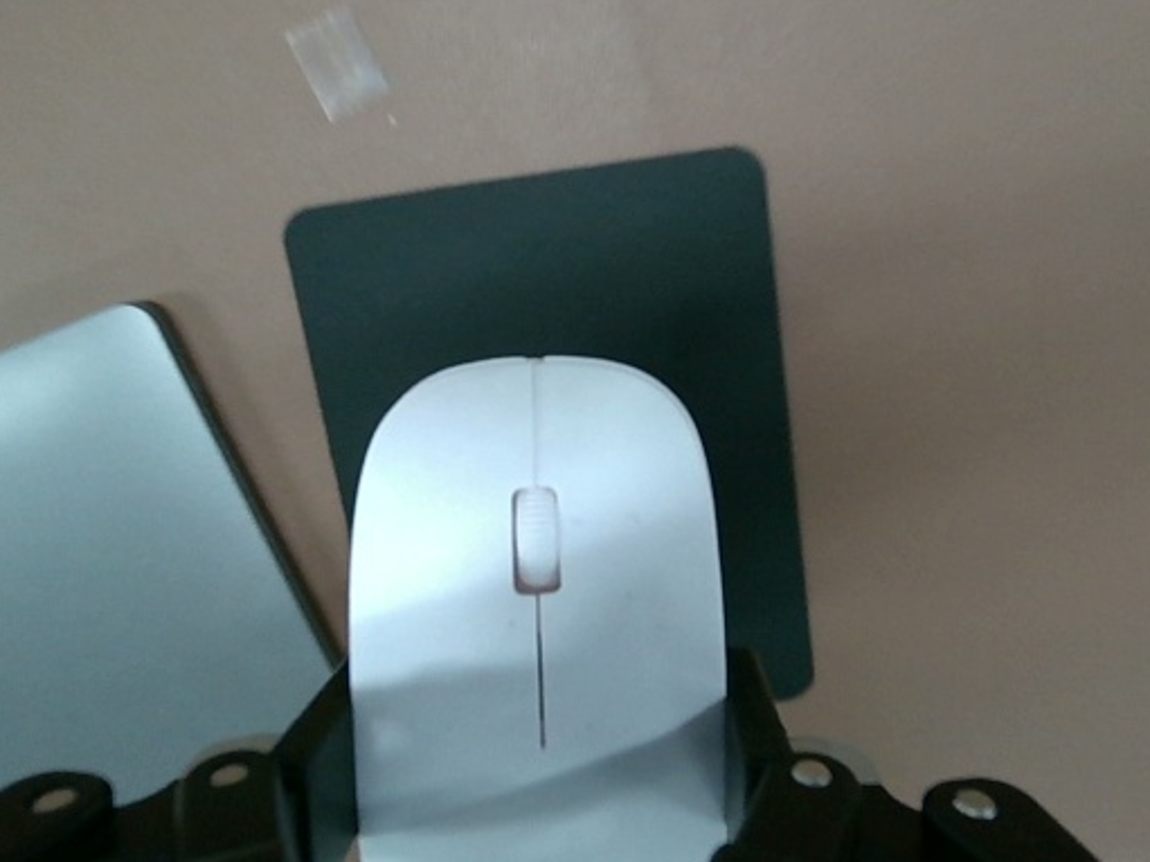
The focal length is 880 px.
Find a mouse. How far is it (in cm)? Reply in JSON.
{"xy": [536, 590], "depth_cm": 13.4}
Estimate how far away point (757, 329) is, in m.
0.297
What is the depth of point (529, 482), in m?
0.136
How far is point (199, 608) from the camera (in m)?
0.309
